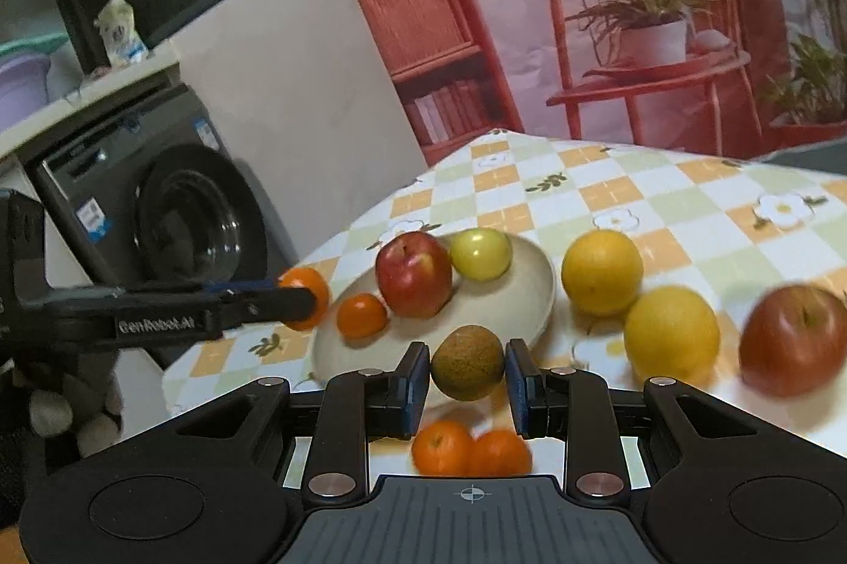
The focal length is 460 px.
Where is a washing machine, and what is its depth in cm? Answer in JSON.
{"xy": [147, 197], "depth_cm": 87.7}
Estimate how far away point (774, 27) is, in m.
0.724
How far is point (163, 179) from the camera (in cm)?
94.3
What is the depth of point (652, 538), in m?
0.043
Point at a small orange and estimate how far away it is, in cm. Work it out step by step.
Position in the image: (360, 318)
Endpoints: (354, 295), (367, 336)
Size in pixels = √((367 - 354)² + (336 - 295)²) = 43 px
True size ≈ 3.5 cm
Distance from the camera = focal length · true size / size in pixels = 460 · 3.5 / 43 = 37.4 cm
